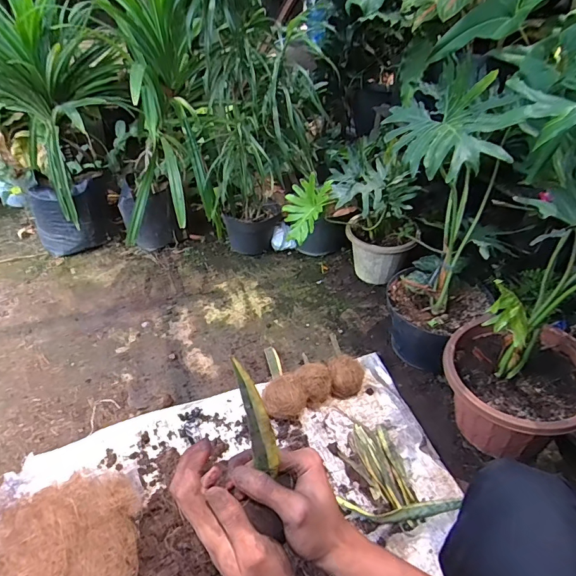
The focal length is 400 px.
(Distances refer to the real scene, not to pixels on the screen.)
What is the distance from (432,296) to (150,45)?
3.587 feet

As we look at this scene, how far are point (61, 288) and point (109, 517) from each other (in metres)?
0.858

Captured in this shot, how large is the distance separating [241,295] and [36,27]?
99.1cm

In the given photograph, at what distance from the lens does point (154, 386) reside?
1.056 metres

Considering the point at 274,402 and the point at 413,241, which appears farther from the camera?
the point at 413,241

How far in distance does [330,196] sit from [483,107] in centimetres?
41.2

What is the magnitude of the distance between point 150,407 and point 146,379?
97 millimetres

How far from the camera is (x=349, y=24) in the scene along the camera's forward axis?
1485 millimetres

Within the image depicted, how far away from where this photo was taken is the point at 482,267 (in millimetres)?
1449

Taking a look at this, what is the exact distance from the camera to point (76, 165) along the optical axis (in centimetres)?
157.6

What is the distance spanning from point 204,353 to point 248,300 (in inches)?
10.50

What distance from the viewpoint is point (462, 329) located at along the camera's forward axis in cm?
94.3

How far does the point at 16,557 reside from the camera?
698 mm

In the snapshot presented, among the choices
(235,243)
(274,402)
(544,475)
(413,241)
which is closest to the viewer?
(544,475)

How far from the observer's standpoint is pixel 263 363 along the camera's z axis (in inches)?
44.70

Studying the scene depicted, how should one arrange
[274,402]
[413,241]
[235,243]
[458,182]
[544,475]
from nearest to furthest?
[544,475] < [274,402] < [458,182] < [413,241] < [235,243]

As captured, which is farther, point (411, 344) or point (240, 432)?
point (411, 344)

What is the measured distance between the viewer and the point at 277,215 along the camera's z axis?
1.526 metres

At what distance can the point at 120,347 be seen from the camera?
115.9cm

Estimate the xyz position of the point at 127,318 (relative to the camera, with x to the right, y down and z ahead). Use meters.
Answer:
(-0.504, 0.096, 1.254)

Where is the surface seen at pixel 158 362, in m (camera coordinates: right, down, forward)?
(-0.362, 0.209, 1.116)

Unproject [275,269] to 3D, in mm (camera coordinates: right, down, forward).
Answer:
(-44, -66, 1474)

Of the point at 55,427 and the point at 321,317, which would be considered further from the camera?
the point at 321,317
